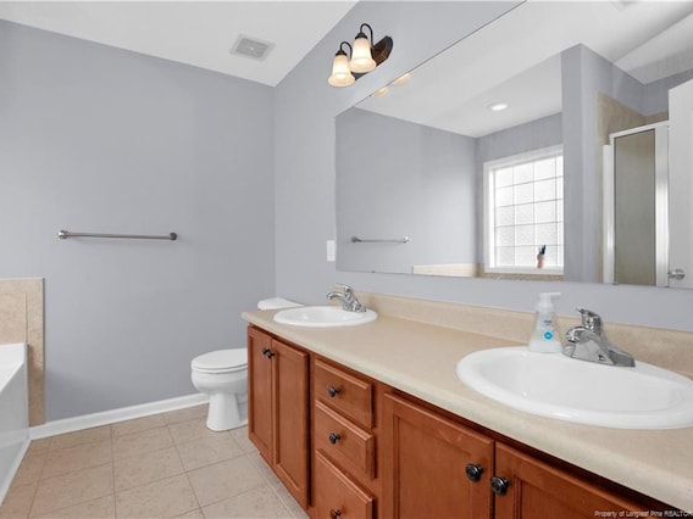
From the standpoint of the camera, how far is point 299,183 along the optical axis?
2.55 m

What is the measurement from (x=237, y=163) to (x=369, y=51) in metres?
1.46

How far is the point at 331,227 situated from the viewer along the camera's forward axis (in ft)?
7.25

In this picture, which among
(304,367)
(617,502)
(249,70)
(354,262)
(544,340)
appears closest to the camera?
(617,502)

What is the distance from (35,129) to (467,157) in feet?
7.89

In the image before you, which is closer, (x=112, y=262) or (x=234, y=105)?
(x=112, y=262)

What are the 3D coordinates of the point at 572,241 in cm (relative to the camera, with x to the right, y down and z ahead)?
(67, -5, 112)

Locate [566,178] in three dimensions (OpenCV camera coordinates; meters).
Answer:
(0.66, -0.24, 1.13)

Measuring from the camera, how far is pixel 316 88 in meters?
2.33

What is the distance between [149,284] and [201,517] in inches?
58.5

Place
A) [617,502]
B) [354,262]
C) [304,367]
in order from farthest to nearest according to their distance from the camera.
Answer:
1. [354,262]
2. [304,367]
3. [617,502]

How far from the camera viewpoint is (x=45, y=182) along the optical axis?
2126mm

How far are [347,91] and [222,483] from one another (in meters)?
2.09

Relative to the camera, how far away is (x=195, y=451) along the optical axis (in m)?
2.01

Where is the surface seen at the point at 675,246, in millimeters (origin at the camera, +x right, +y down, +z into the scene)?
(800, -31, 926)

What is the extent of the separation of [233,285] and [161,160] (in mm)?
1003

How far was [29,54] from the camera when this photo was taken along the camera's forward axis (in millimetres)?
2088

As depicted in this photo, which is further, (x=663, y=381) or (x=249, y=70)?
(x=249, y=70)

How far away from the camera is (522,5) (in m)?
1.22

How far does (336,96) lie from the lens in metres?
2.13

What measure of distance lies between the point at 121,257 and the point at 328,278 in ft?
4.47

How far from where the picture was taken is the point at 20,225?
205 centimetres

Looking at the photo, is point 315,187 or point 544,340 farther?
point 315,187
